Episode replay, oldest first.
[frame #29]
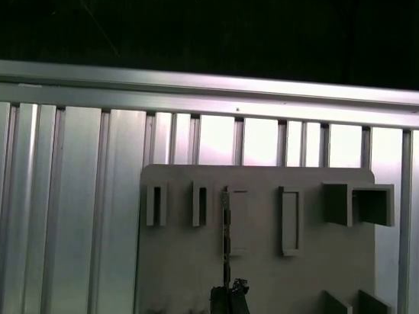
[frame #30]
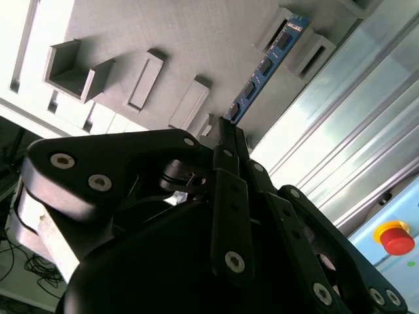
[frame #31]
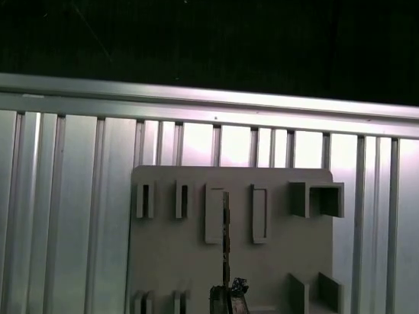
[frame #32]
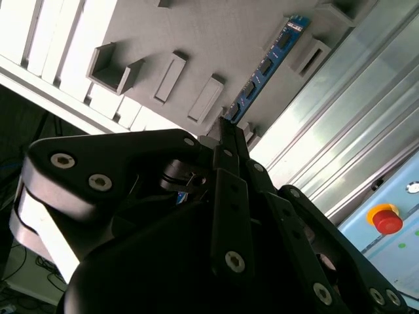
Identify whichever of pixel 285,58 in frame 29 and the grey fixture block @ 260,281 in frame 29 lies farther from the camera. Pixel 285,58 in frame 29.
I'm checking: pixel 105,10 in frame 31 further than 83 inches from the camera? no
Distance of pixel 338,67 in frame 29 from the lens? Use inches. It's 42.4 inches away.
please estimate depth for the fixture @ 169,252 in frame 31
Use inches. Maybe 11.5 inches.
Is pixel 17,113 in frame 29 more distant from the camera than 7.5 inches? yes
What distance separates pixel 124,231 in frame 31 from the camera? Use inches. The depth is 11.7 inches.
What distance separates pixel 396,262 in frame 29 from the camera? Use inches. 10.6 inches, roughly.
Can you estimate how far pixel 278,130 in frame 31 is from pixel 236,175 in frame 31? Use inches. Best guess: 2.6 inches.
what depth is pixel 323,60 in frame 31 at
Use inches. I'd estimate 46.3 inches.
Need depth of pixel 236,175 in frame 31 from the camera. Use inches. It's roughly 12.0 inches from the lens.
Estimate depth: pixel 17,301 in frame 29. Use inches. That's 9.7 inches.
